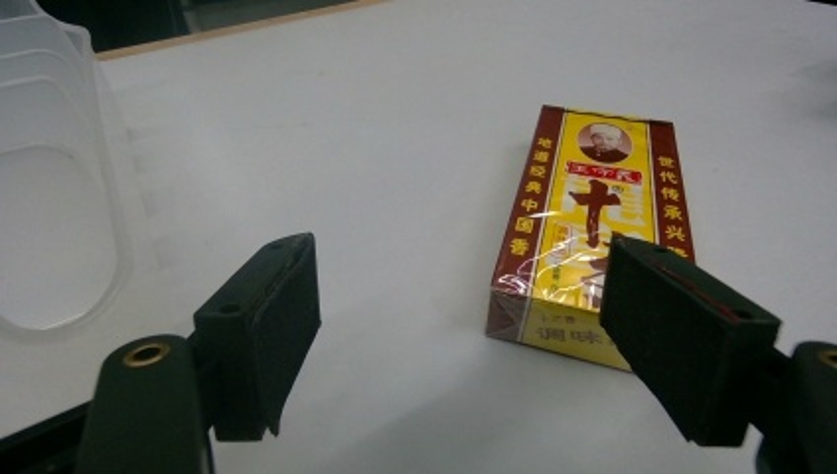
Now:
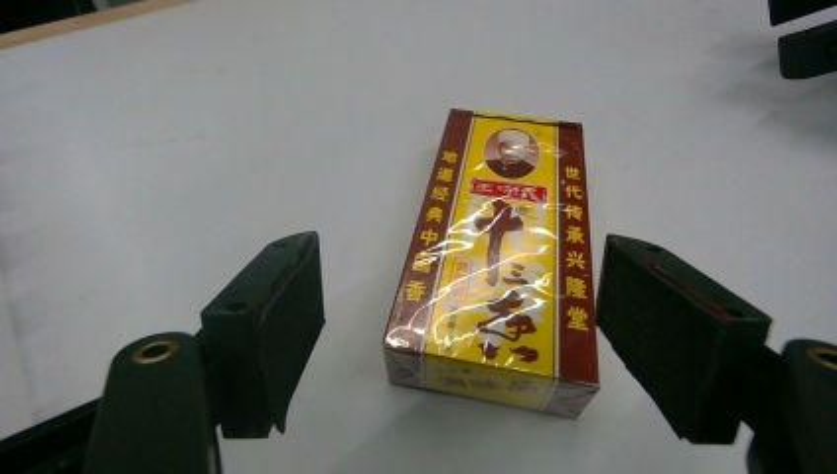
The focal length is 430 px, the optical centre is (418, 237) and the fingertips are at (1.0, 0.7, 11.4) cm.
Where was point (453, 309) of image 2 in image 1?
[556, 263]
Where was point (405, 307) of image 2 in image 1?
[510, 259]
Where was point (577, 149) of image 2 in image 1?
[669, 142]
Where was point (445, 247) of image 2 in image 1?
[545, 214]
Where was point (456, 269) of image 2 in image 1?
[558, 232]
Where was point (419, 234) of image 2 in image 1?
[520, 201]
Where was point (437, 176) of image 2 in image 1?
[533, 157]
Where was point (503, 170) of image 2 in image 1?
[597, 156]
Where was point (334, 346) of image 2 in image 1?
[431, 299]
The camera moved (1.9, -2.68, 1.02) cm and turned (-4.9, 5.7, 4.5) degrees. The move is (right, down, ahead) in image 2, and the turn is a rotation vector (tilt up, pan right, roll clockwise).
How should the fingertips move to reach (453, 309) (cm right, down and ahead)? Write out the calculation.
In image 1: (556, 263)
Lens distortion: small
Corrected for the turn = (556, 263) rotated by (4.9, -5.7, -4.5) degrees = (510, 217)
Parallax in y = 217 - 309 = -92 px
Pixels from centre = 217 - 237 = -20 px
Depth = (focal length * move down - pixels from centre * move ahead) / parallax = (430 * (-2.68) - (-20) * 1.02) / (-92) = (-1152.4 - (-20.4)) / (-92) = -1132 / (-92) = 12.3 cm
Right of the camera = (x - centre x) * depth / focal length = (453 - 418) * 12.3 / 430 = 1.0 cm
Down from the camera = (y - centre y) * depth / focal length = (309 - 237) * 12.3 / 430 = 2.1 cm
Offset = (right, down, depth) - fingertips = (1.0, 2.1, 12.3) - (1.0, 0.7, 11.4) = (0.0, 1.4, 0.9) cm
Between the fingers? maybe
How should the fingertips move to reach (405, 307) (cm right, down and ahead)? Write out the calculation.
In image 1: (510, 259)
Lens distortion: small
Corrected for the turn = (510, 259) rotated by (4.9, -5.7, -4.5) degrees = (466, 217)
Parallax in y = 217 - 307 = -90 px
Pixels from centre = 217 - 237 = -20 px
Depth = (focal length * move down - pixels from centre * move ahead) / parallax = (430 * (-2.68) - (-20) * 1.02) / (-90) = (-1152.4 - (-20.4)) / (-90) = -1132 / (-90) = 12.6 cm
Right of the camera = (x - centre x) * depth / focal length = (405 - 418) * 12.6 / 430 = -0.4 cm
Down from the camera = (y - centre y) * depth / focal length = (307 - 237) * 12.6 / 430 = 2.1 cm
Offset = (right, down, depth) - fingertips = (-0.4, 2.1, 12.6) - (1.0, 0.7, 11.4) = (-1.4, 1.4, 1.2) cm
Between the fingers? maybe
